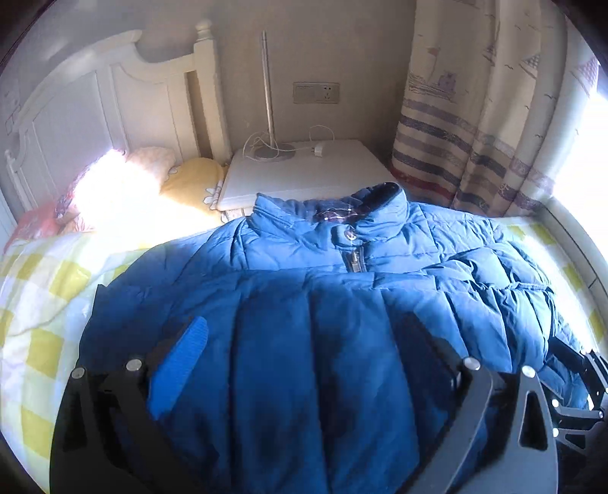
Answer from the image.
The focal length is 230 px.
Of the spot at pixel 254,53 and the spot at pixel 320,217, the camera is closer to the spot at pixel 320,217.
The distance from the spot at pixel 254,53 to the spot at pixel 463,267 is 86.5 centimeters.
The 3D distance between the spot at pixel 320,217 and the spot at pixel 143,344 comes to 22.0 centimeters.
